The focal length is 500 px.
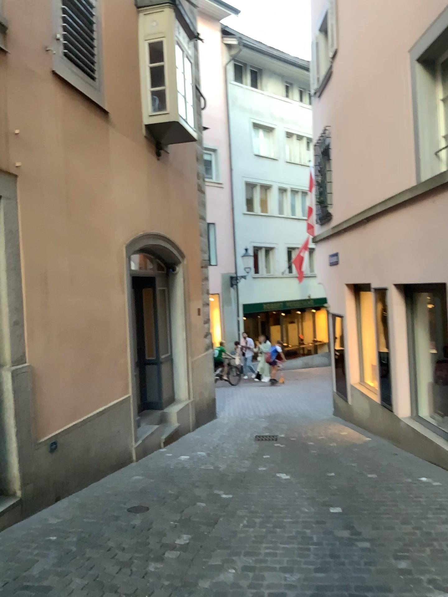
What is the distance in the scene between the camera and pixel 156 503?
434 cm

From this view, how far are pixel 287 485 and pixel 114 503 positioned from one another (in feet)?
5.38

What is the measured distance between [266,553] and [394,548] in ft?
2.77

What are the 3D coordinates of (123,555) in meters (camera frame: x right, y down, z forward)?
(-0.65, 1.73, 3.28)

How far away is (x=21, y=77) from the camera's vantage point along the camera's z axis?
4.22 m

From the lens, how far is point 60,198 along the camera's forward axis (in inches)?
189

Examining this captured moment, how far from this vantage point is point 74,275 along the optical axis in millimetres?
4996

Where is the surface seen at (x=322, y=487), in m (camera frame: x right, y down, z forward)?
(0.94, 1.85, 4.74)

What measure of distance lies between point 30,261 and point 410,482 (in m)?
4.08

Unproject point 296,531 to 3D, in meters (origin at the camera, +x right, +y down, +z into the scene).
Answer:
(0.54, 1.75, 3.65)

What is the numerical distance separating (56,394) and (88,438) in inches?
26.9

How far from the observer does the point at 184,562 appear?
3.18 metres

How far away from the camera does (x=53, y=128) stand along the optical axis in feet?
15.5

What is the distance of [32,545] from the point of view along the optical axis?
3436mm

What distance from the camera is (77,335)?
498 cm

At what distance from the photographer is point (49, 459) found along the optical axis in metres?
4.38
